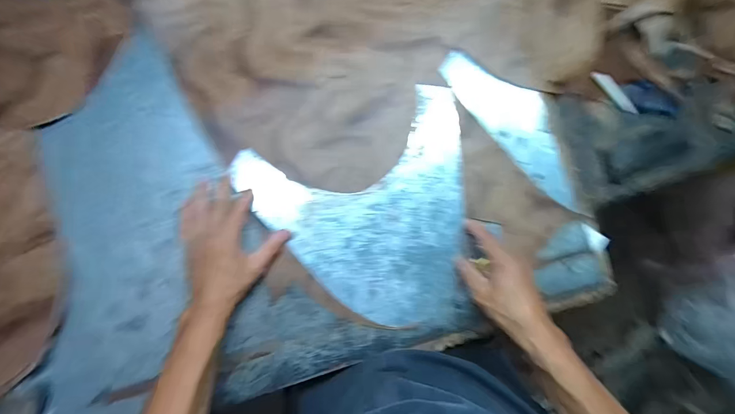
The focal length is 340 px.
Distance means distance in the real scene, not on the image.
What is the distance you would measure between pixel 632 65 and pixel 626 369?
4.549ft

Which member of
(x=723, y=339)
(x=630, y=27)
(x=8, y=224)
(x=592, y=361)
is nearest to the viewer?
(x=8, y=224)

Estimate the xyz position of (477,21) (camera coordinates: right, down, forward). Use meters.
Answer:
(0.157, -0.266, 0.489)

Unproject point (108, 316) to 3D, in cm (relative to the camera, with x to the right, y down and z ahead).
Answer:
(-31.4, 13.3, 41.2)

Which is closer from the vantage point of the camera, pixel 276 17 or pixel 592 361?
pixel 276 17

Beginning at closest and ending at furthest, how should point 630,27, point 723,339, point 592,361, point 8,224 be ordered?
point 8,224 → point 630,27 → point 723,339 → point 592,361

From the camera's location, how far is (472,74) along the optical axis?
486 mm

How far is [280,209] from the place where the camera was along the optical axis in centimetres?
45.2

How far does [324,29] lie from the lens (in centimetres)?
45.0

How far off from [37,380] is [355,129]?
474 millimetres

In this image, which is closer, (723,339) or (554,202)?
(554,202)

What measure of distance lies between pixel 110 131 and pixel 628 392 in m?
1.849

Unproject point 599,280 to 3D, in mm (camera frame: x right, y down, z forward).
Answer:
(322, 102, 472)

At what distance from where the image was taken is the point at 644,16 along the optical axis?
1.666ft

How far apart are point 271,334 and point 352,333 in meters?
0.104

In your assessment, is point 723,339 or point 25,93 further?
point 723,339

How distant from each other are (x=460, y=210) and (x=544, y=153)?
0.495 ft

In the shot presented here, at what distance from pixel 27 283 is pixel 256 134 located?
312mm

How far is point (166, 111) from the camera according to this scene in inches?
17.10

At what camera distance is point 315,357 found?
436 millimetres

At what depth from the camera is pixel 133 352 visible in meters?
0.416

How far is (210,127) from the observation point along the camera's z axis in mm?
438

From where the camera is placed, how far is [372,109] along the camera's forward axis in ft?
1.512
